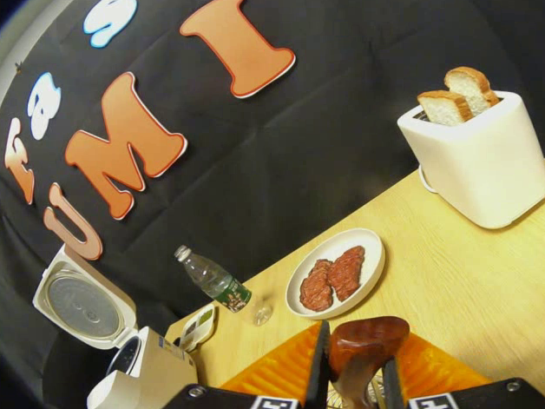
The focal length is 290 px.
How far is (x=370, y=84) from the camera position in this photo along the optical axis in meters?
0.517

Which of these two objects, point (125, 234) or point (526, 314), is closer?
point (526, 314)

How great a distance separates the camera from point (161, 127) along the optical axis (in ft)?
2.016

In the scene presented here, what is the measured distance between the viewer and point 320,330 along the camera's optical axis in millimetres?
132

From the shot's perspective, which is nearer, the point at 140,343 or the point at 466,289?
the point at 466,289

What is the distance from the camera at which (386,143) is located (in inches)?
22.41

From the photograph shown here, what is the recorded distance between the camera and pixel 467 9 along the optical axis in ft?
1.226

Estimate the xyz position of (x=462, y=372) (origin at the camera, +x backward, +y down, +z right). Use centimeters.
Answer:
(-7.1, 7.7, 6.7)

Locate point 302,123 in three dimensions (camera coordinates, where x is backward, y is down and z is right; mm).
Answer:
(-578, -196, 58)

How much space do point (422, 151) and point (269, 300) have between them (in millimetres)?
440

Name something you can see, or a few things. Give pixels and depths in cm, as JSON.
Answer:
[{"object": "wooden spoon", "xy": [361, 369], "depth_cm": 9.4}, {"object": "white toaster", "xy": [478, 152], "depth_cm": 21.3}, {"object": "small plastic bottle", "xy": [215, 282], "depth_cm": 47.5}, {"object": "white plate", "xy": [370, 246], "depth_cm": 43.4}]

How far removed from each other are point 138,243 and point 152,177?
249mm

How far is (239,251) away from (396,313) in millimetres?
507

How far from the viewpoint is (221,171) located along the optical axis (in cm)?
64.8

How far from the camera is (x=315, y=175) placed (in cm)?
62.5

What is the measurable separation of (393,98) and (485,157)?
0.376m

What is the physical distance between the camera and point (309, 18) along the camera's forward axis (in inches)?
18.65

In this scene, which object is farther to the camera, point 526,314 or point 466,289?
point 466,289
